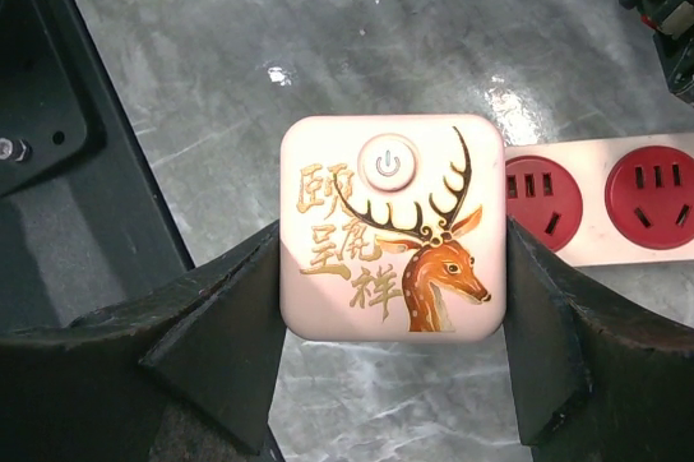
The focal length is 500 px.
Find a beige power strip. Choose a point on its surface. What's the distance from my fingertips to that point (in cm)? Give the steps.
Where the fingertips would meet: pixel (394, 231), depth: about 14.9 cm
Beige power strip: pixel (597, 243), depth: about 19.0 cm
Ahead = object depth - fingertip depth = 19.0 - 14.9 = 4.1 cm
Right of the fingertips: about 7.5 cm
Down from the fingertips: about 0.9 cm
Straight-line distance = sqrt(ahead^2 + right^2 + down^2) = sqrt(4.1^2 + 7.5^2 + 0.9^2) = 8.6 cm
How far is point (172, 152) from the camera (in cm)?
23.3
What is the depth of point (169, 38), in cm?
23.9
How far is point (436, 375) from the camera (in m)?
0.209
